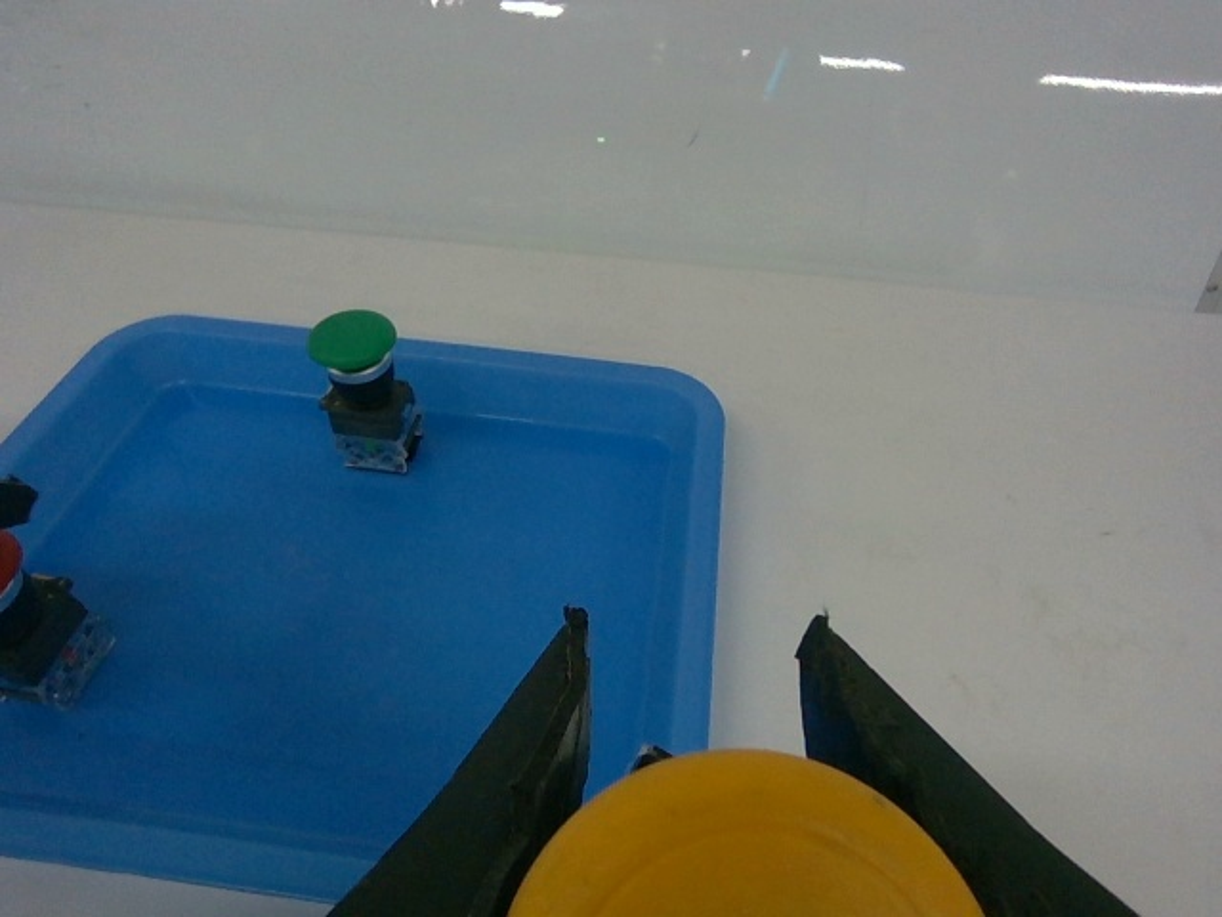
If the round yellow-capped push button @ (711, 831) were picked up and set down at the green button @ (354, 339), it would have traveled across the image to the left.
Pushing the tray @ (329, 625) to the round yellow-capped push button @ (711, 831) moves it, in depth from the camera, closer
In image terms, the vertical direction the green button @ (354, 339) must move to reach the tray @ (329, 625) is down.
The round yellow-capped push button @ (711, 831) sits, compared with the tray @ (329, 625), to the right in the photo.
